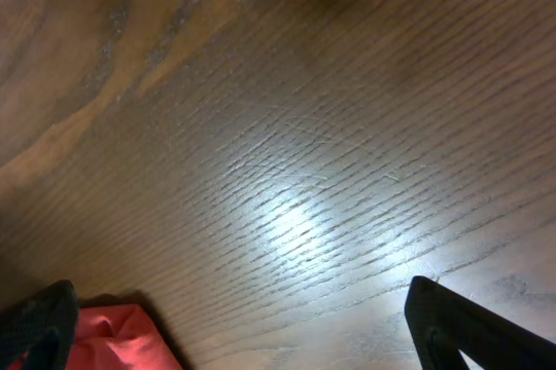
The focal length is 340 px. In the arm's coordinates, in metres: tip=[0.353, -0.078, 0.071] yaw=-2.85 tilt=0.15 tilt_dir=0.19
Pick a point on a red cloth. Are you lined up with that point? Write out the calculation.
Red cloth: at (119, 343)
Where the gripper would land: (264, 188)
Offset right in the image: about -0.087 m
Offset up in the image: about -0.110 m
Image right, in the arm's axes = (cos(yaw), sin(yaw)) = (cos(-2.85), sin(-2.85)) = (-0.958, -0.287)
Image up, in the arm's axes = (-sin(yaw), cos(yaw)) = (0.287, -0.958)
Move = offset right * image right + offset up * image up = -0.087 * (-0.958, -0.287) + (-0.110) * (0.287, -0.958) = (0.052, 0.130) m
Target = tip + move = (0.353, -0.078) + (0.052, 0.130) = (0.405, 0.052) m
Distance to move = sqrt(0.052^2 + 0.130^2) = 0.140 m
Lined up (within 0.02 m)? 0.140 >= 0.02, so no
